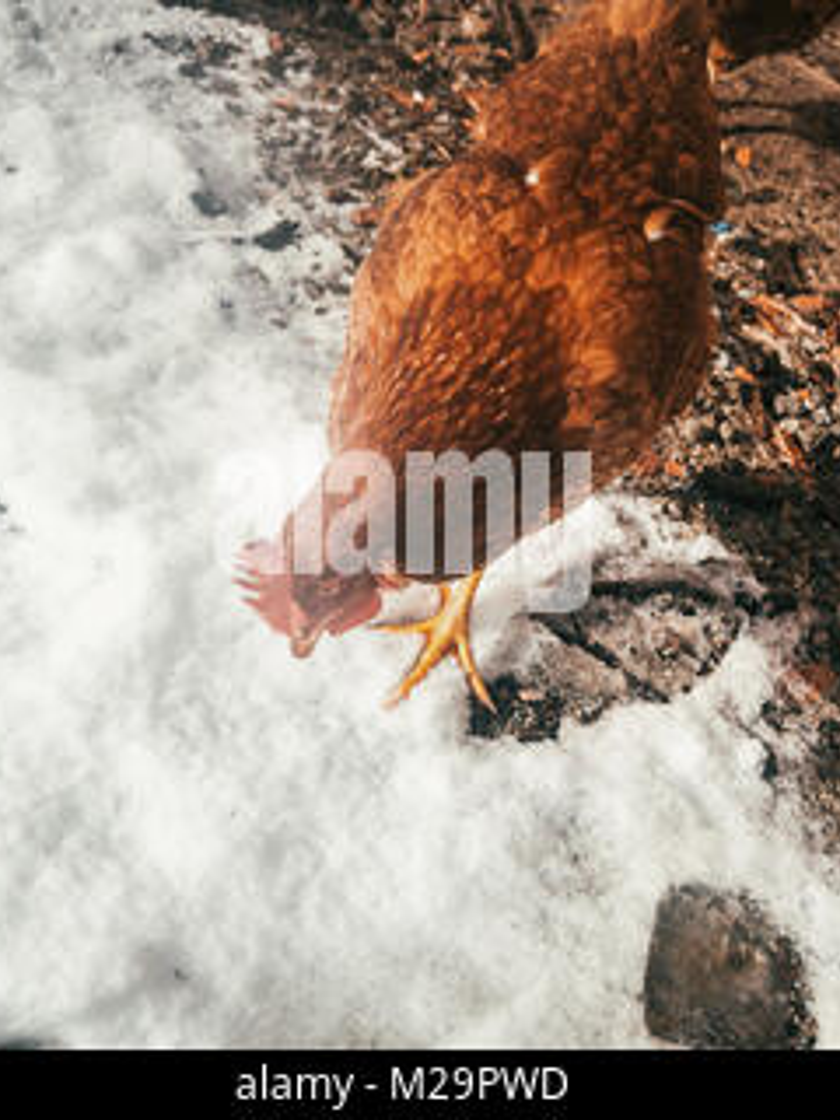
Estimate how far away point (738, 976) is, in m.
0.780
